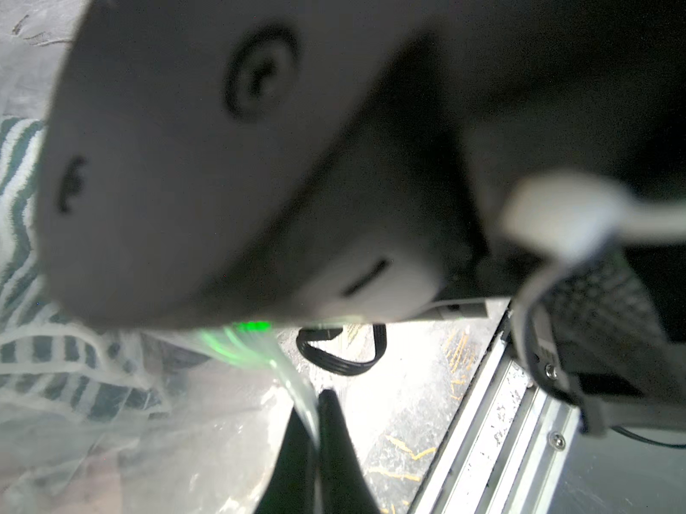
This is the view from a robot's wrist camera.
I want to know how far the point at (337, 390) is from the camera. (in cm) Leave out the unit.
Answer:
22.3
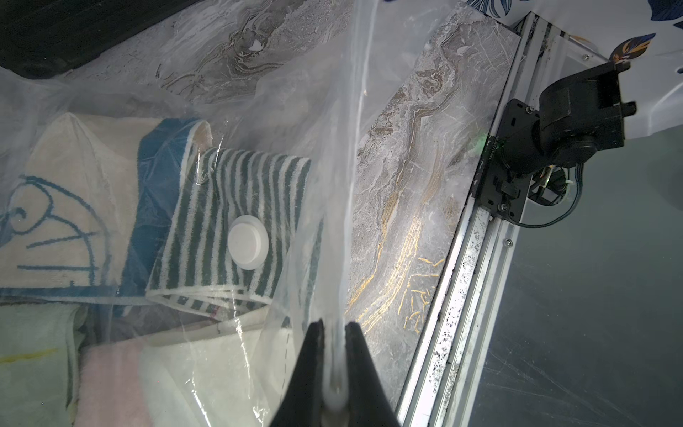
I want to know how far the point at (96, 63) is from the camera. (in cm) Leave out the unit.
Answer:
33.2
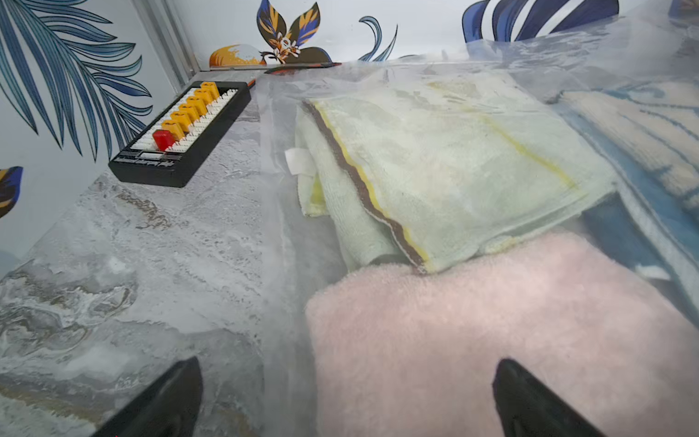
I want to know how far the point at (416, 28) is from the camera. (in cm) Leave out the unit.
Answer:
39.8
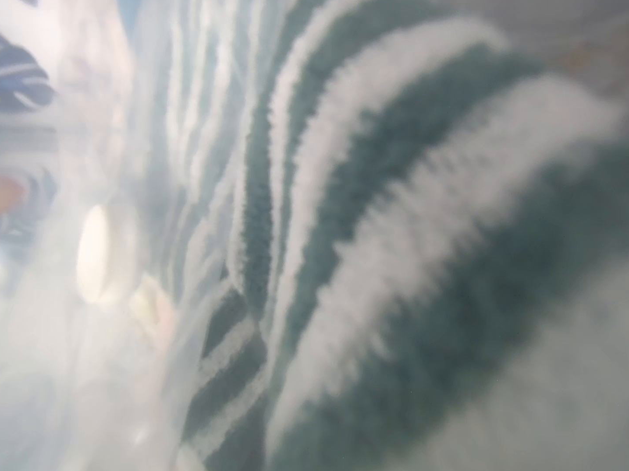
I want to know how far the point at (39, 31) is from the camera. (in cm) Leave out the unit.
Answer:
47.1
